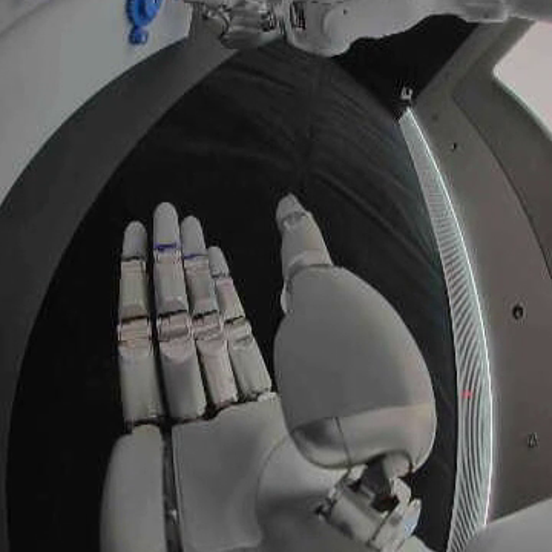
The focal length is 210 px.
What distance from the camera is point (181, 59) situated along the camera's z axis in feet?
0.97

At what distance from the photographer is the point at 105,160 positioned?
8.90 inches

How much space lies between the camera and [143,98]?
0.25 metres

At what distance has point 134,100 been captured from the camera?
0.23m

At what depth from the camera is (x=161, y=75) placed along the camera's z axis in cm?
26.6

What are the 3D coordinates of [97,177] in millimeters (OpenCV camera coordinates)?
(-263, -118, 223)

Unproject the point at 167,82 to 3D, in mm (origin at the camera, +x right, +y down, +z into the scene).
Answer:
(-206, -297, 296)

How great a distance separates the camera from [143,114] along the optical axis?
0.896 ft

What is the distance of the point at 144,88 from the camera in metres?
0.24

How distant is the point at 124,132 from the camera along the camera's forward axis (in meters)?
0.25

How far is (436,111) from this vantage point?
181.8cm
